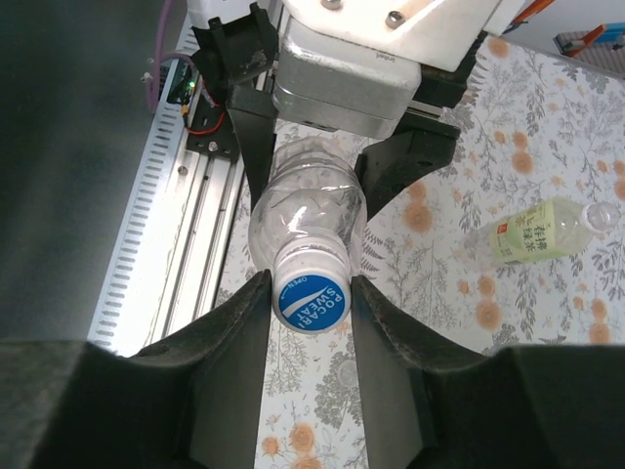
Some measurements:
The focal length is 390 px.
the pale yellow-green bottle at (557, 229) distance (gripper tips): 36.1 centimetres
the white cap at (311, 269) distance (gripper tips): 1.4 centimetres
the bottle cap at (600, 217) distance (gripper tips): 36.2 centimetres
